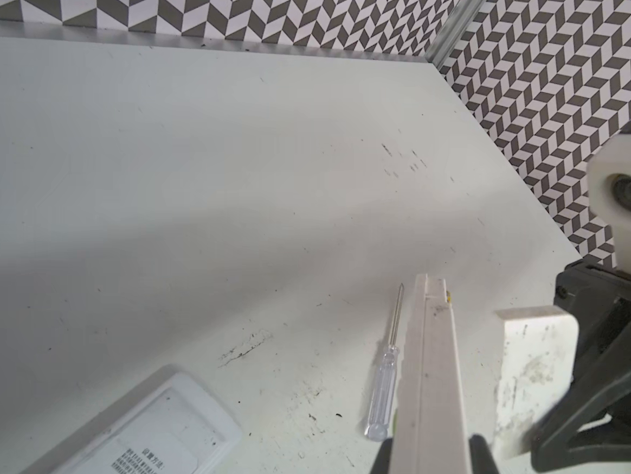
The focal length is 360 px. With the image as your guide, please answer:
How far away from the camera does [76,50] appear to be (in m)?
0.372

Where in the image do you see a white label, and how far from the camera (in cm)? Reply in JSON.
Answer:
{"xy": [140, 472], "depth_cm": 21.9}

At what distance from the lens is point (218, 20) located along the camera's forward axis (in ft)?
1.495

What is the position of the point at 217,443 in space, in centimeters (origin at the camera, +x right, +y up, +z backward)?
(-5.4, -11.3, -23.4)

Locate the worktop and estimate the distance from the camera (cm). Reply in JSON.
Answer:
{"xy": [142, 176], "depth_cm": 33.0}

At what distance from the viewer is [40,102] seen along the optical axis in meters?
0.334

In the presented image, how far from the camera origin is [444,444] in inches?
2.44

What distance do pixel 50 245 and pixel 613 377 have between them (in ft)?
1.052

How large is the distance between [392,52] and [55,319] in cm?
61.0

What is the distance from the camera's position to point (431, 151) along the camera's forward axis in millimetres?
532

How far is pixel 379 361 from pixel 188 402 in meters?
0.150

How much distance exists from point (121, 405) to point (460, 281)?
1.079 ft

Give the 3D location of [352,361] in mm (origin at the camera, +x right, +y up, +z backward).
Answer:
(33, -99, -308)

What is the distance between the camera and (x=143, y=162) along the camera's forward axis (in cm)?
33.8

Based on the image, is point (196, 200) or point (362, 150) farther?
point (362, 150)

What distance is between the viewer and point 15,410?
0.760 ft

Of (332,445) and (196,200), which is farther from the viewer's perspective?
(196,200)

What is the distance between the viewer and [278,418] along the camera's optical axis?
0.875 feet

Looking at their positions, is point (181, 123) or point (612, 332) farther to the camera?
point (181, 123)
